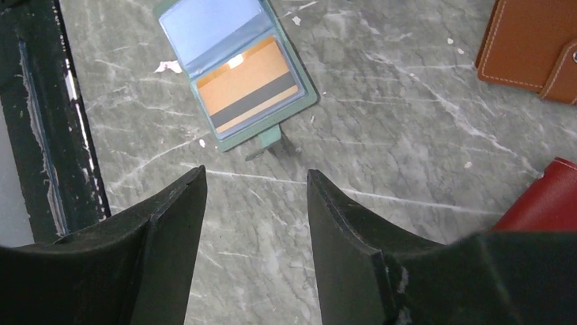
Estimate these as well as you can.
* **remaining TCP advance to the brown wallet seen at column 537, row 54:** 10.2 centimeters
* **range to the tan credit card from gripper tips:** 16.5 centimeters
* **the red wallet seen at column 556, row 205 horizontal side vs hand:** right
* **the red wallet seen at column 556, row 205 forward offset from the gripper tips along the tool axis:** 2.5 centimeters
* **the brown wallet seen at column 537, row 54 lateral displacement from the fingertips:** 18.2 centimeters right
